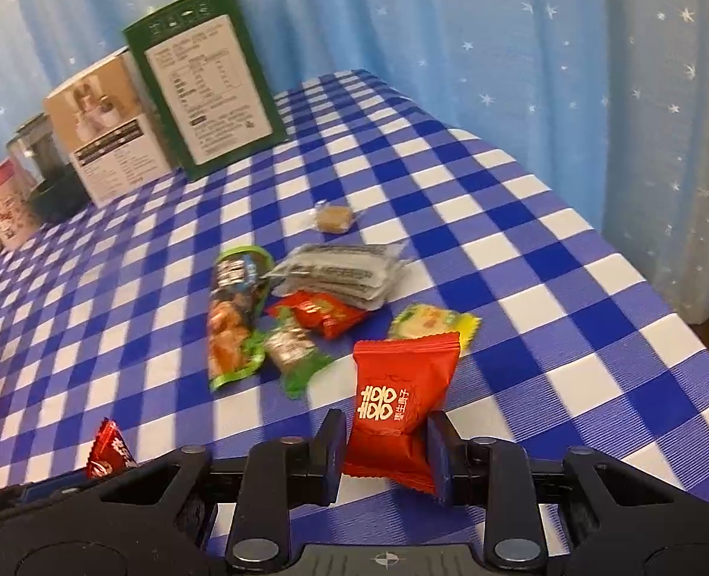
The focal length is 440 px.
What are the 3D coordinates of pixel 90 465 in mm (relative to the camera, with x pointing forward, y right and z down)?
(184, -135, 86)

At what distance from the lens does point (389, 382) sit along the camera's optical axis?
0.153 meters

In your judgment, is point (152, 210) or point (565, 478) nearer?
point (565, 478)

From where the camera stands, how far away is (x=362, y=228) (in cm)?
32.9

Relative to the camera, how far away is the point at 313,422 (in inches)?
8.53

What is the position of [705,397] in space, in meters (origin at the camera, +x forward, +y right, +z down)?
(0.156, 0.162, 0.049)

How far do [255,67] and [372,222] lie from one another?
255 mm

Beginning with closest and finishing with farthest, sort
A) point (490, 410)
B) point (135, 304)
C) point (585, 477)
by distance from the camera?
point (585, 477) → point (490, 410) → point (135, 304)

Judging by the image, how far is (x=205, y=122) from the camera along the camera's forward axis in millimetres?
463

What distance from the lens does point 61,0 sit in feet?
1.969

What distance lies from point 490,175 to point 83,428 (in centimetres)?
35.7

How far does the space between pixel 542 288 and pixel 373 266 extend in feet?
0.320

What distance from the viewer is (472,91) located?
2.507 ft

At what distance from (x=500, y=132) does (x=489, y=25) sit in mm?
221

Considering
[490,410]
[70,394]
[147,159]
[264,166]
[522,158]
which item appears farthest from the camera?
[522,158]

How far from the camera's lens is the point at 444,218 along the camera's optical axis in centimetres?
31.2

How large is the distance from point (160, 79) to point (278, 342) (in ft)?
1.183

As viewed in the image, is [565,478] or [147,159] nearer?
[565,478]

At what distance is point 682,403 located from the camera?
0.160 meters

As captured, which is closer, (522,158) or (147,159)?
(147,159)

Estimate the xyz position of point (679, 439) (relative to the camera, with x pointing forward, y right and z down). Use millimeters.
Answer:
(149, 141, 64)

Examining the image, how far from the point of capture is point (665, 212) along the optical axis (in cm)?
83.0

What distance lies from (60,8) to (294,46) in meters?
0.508
